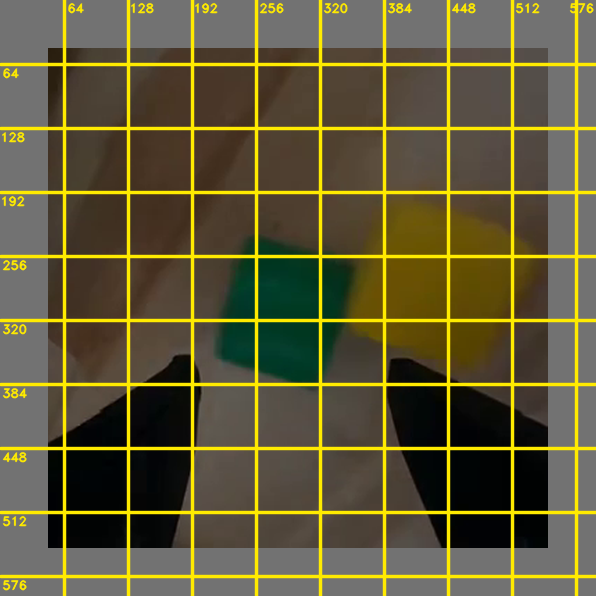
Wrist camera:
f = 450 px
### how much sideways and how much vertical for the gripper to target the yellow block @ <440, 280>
That's 2.6 cm to the right and 2.9 cm up.

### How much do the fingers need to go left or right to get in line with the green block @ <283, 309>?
0.5 cm to the left or so.

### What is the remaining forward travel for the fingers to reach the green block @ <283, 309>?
Something like 0.7 cm.

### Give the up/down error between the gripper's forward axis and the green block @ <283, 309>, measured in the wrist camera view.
1.6 cm up relative to the gripper axis.

